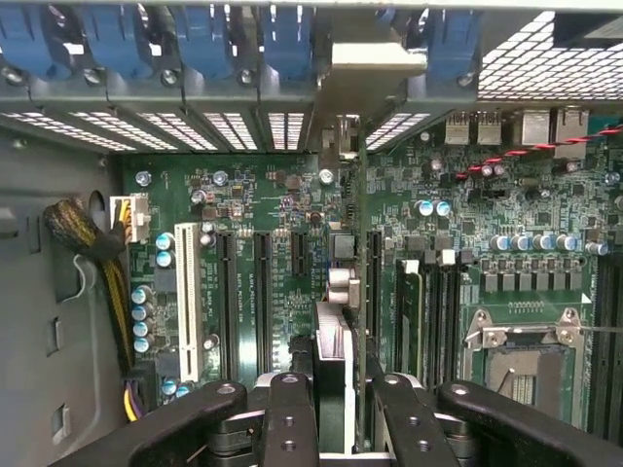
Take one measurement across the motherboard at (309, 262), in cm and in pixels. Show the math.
Physical span ≈ 27.7 cm
Edge pixels: (129, 252), (599, 279)
Span in the image = √((599 - 129)² + (279 - 252)²) = 471 px
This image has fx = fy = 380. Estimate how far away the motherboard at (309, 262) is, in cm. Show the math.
Distance from the camera = focal length · physical span / span in the image = 380 · 27.7 / 471 = 22.3 cm
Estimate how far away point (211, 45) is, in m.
0.090
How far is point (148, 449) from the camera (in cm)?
7.7
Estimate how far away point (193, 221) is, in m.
0.213
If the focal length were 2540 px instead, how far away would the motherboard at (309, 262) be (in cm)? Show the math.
Distance from the camera = focal length · physical span / span in the image = 2540 · 27.7 / 471 = 149.4 cm
